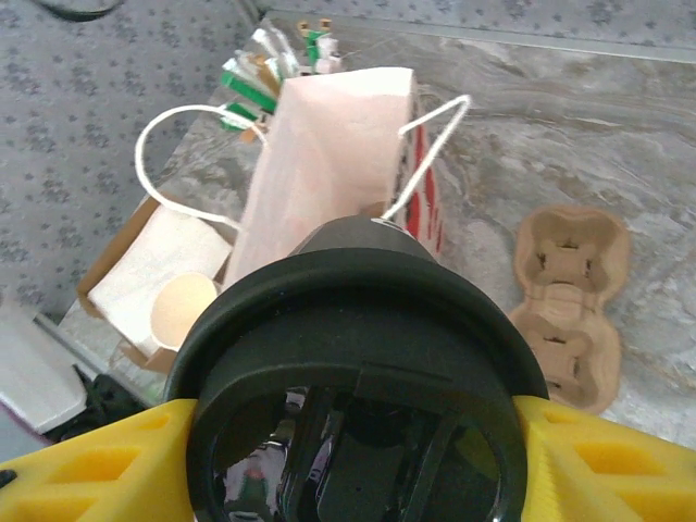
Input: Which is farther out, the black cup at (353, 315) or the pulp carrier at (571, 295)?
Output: The pulp carrier, by depth.
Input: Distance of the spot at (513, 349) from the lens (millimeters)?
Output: It's about 90 millimeters away.
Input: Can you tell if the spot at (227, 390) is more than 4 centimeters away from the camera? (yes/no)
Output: yes
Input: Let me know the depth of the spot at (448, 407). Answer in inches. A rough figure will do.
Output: About 3 inches.
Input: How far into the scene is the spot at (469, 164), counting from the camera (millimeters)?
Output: About 578 millimeters.
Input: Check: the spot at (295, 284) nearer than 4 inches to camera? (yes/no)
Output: yes
